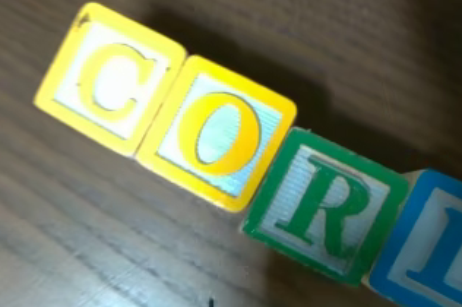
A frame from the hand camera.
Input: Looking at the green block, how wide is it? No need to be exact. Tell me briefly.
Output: Something like 3 centimetres.
